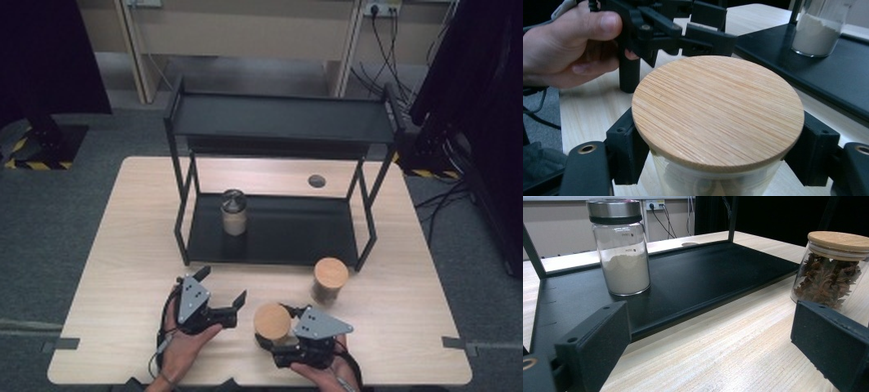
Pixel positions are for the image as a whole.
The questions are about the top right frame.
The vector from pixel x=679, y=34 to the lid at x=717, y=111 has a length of 86 mm.
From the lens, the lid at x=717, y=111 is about 61 mm away.
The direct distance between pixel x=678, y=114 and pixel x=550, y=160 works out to 154 mm.
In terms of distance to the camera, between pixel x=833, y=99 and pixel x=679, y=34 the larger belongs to pixel x=833, y=99.
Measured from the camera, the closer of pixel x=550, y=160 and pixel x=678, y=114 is pixel x=678, y=114.
